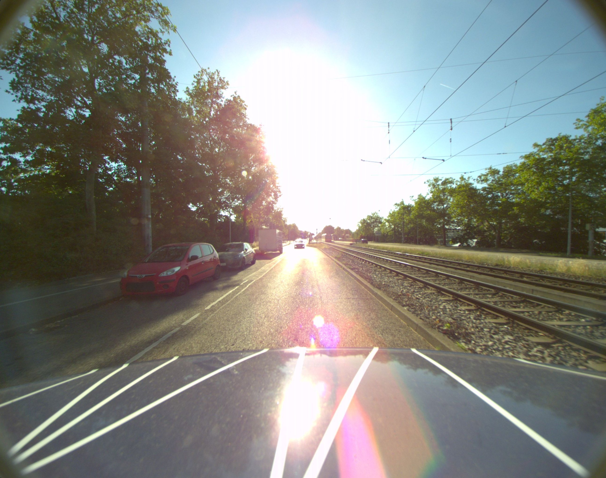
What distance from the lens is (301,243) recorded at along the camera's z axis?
35.7 meters

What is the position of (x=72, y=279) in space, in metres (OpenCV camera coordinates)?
(-8.81, 1.43, 8.11)

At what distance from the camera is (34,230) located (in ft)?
28.0

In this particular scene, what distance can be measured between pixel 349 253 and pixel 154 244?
16355mm

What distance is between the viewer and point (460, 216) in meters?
34.2

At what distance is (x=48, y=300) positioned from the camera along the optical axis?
5954 mm

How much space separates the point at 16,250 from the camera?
21.5 ft

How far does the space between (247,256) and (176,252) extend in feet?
18.2

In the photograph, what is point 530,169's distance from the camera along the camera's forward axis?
21.9 metres

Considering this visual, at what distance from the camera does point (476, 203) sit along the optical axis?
32529 millimetres

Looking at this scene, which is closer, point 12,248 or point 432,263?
point 12,248

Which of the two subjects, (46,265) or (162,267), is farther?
(46,265)

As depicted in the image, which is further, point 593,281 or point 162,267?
point 593,281

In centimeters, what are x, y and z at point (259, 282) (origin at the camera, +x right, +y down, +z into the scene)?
(-179, 163, 845)

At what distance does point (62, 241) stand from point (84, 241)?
78cm

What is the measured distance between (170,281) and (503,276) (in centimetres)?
1196

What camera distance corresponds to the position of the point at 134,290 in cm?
552

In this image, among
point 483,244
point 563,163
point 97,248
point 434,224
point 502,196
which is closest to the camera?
point 97,248

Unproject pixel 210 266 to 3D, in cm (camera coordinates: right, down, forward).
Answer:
(-353, 95, 802)

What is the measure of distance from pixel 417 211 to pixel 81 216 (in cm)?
4869

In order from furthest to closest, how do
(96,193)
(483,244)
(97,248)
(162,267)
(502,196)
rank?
(483,244)
(502,196)
(96,193)
(97,248)
(162,267)

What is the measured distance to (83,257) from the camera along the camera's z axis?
27.6 ft

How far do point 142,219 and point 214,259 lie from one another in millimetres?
7360
